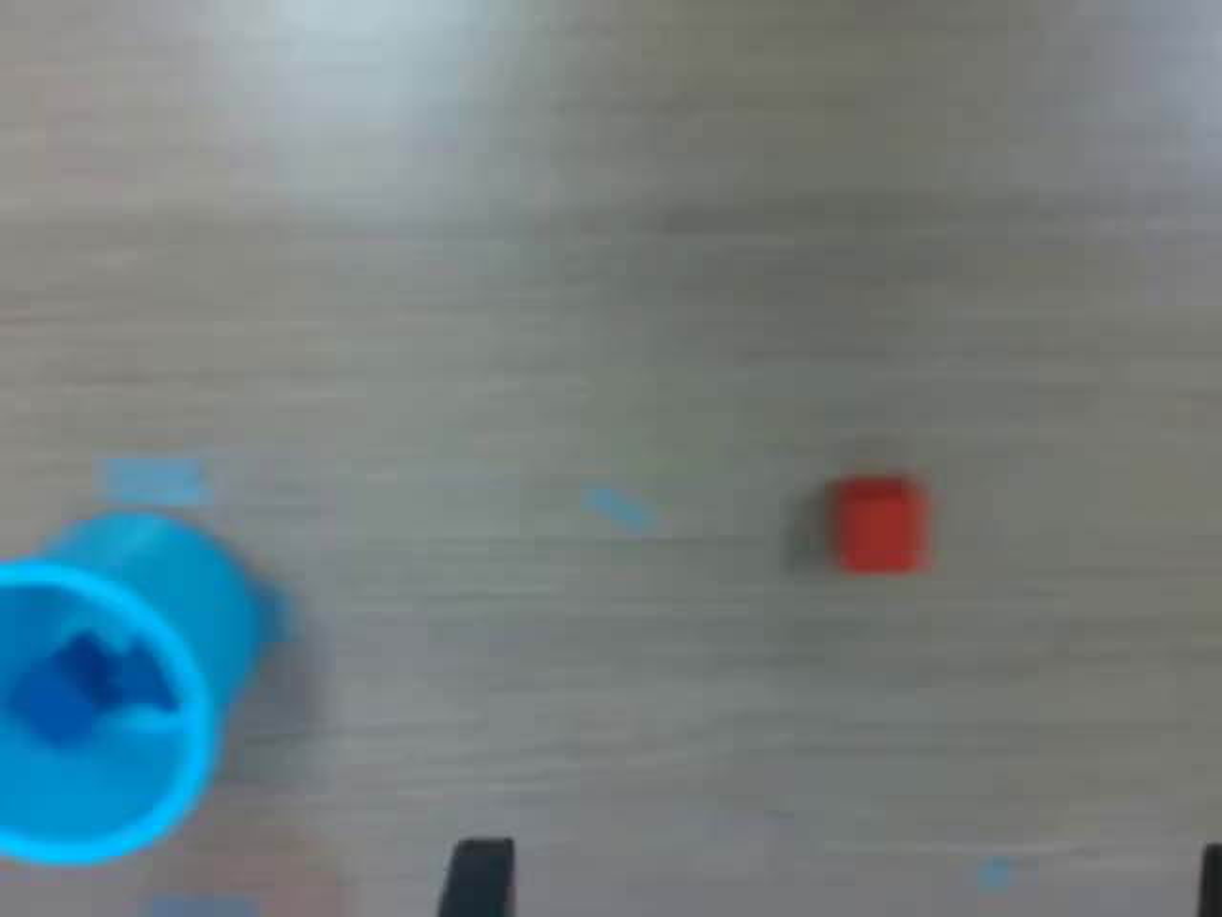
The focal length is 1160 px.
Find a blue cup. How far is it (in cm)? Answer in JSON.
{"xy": [86, 759], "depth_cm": 41.0}
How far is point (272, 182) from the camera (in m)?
0.375
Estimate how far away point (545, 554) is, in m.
0.414
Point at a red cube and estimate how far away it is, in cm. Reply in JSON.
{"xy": [881, 514], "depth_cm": 38.1}
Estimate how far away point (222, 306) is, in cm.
38.8
